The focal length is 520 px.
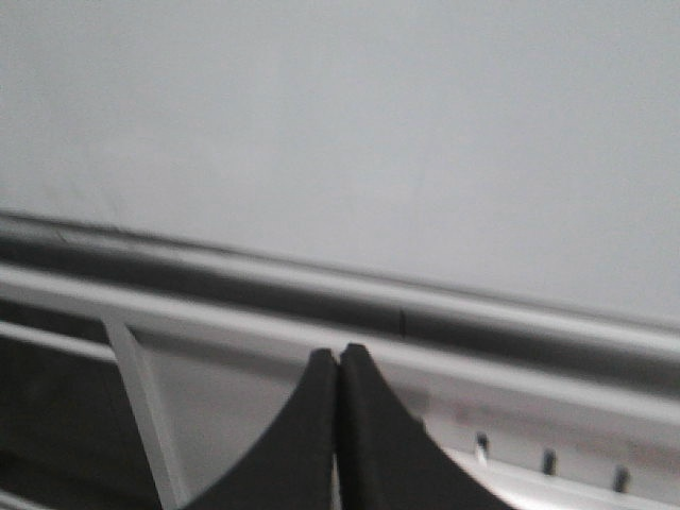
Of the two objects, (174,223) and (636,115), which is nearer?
(636,115)

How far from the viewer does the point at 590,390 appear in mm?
289

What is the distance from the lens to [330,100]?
24.9 centimetres

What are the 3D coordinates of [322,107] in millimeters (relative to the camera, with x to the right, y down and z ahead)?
(-10, -66, 252)

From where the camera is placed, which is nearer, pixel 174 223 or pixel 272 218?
pixel 272 218

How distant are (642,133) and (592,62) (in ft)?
0.121

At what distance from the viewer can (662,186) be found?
0.225m

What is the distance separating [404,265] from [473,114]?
0.292 feet

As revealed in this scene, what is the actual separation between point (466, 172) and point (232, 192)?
130mm

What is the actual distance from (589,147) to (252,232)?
18.0 cm

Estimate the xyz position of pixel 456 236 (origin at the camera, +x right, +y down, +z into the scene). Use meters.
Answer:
(0.057, -0.004, 0.265)

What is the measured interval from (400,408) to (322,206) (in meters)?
0.201

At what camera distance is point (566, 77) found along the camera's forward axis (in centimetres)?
21.5

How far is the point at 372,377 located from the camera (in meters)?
0.096

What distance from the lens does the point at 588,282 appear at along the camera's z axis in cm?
25.6

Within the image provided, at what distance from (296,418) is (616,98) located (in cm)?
19.6

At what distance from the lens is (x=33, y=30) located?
27.7 cm

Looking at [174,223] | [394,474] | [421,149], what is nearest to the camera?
[394,474]

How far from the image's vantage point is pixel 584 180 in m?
0.233

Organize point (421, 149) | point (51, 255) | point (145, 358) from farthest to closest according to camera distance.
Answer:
point (145, 358) > point (51, 255) > point (421, 149)

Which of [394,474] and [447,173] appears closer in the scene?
[394,474]

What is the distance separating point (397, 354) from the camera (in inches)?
12.38

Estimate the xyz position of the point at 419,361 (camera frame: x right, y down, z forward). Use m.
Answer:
(0.045, 0.070, 0.311)
